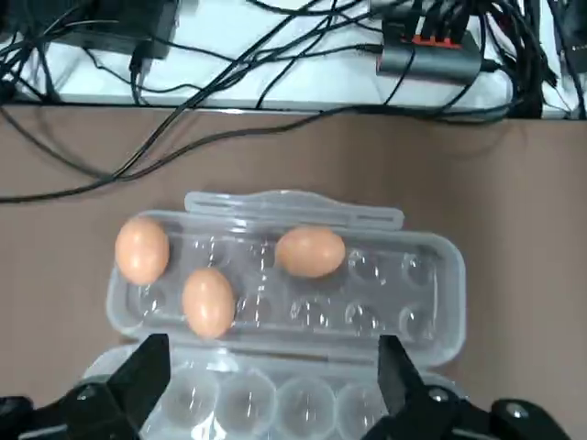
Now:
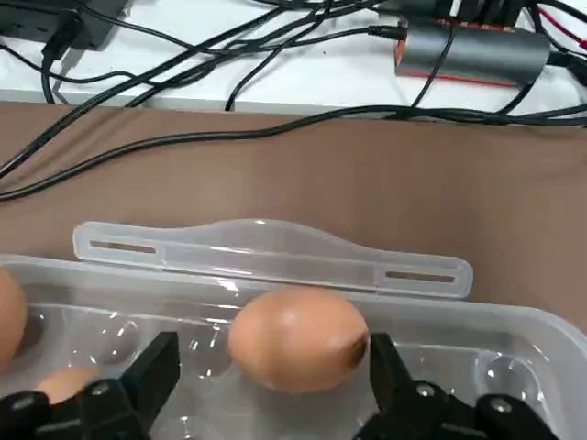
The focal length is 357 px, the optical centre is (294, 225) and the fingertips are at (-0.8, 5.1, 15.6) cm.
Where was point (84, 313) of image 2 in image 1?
[195, 239]
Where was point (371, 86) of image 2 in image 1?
[359, 85]
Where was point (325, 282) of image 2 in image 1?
[323, 221]
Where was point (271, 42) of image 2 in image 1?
[287, 52]
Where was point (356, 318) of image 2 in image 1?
[336, 243]
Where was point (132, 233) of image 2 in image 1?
[216, 197]
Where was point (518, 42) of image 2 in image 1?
[461, 56]
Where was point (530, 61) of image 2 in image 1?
[468, 71]
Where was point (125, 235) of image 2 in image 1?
[212, 198]
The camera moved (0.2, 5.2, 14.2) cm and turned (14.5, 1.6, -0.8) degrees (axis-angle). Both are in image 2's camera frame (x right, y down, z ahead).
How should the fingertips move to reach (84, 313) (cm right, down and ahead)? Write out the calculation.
Same point in image 1: (195, 239)
Lens distortion: small
Corrected for the turn = (195, 239) rotated by (-14.5, -1.6, 0.8) degrees = (179, 331)
Disparity in x = 179 − 84 = 95 px
Pixels from centre = 179 − 294 = -115 px
Depth = (focal length × move right − pixels from centre × move ahead) / disparity = (357 × 0.2 − (-115) × 14.2) / 95 = (71.4 − (-1633)) / 95 = 1704.4 / 95 = 17.9 cm
Right of the camera ≈ -10.7 cm
Down from the camera ≈ 4.5 cm
Offset = (right, down, depth) − fingertips = (-10.7, 4.5, 17.9) − (-0.8, 5.1, 15.6) = (-9.9, -0.6, 2.3) cm
Between the fingers? no
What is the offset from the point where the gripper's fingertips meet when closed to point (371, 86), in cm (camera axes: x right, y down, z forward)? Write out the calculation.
Same point in image 1: (359, 85)
Lens distortion: small
Corrected for the turn = (359, 85) rotated by (-14.5, -1.6, 0.8) degrees = (346, 183)
Disparity in y = 183 − 86 = 97 px
Pixels from centre = 183 − 225 = -42 px
Depth = (focal length × move down − pixels from centre × move ahead) / disparity = (357 × 5.2 − (-42) × 14.2) / 97 = (1856.4 − (-596.4)) / 97 = 2452.8 / 97 = 25.3 cm
Right of the camera = (x − centre x) × depth / focal length = (371 − 294) × 25.3 / 357 = 5.5 cm
Down from the camera = (y − centre y) × depth / focal length = (86 − 225) × 25.3 / 357 = -9.9 cm
Offset = (right, down, depth) − fingertips = (5.5, -9.9, 25.3) − (-0.8, 5.1, 15.6) = (6.3, -15.0, 9.7) cm
Between the fingers? no
